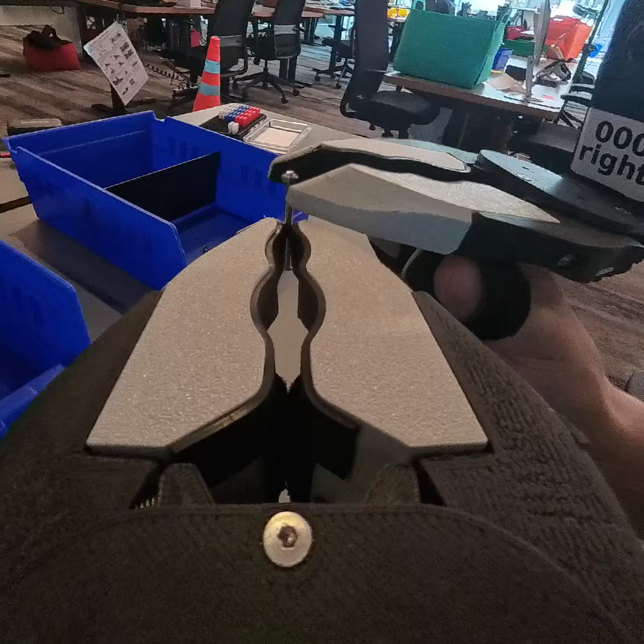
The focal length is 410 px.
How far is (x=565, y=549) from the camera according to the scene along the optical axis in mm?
60

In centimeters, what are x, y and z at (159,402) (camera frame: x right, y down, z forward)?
(-2.8, 1.3, 7.2)

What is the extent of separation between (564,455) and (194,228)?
51.3cm

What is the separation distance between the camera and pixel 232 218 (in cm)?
54.9

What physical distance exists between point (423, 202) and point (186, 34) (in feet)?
11.47

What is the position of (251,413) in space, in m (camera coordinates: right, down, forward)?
(-0.012, 0.014, 0.072)

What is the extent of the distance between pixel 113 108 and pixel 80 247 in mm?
3174

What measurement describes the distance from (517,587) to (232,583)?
3.1 cm

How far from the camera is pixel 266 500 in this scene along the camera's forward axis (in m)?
0.28

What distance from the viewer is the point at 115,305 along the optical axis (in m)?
0.40

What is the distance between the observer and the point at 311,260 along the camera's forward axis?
104 millimetres

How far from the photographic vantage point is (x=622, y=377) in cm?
155.2

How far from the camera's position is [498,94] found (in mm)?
1746

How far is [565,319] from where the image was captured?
0.638 ft

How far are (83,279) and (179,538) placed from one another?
1.440ft

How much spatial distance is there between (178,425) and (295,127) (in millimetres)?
939

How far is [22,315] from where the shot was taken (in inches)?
11.92

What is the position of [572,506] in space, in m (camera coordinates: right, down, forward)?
(0.033, 0.024, 0.064)
